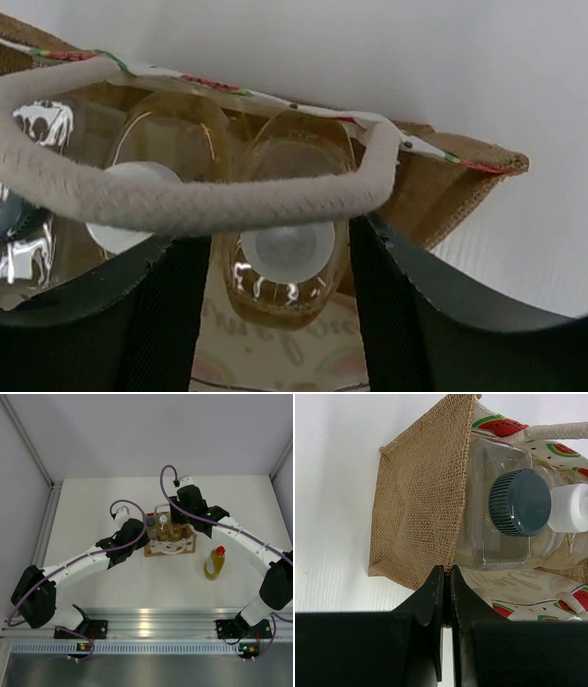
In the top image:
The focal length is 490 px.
The side-to-side move that centers the gripper on the end amber bottle located at (290, 156) is 4 mm right.
To be level with the end amber bottle located at (290, 156), the gripper must still advance 32 mm.
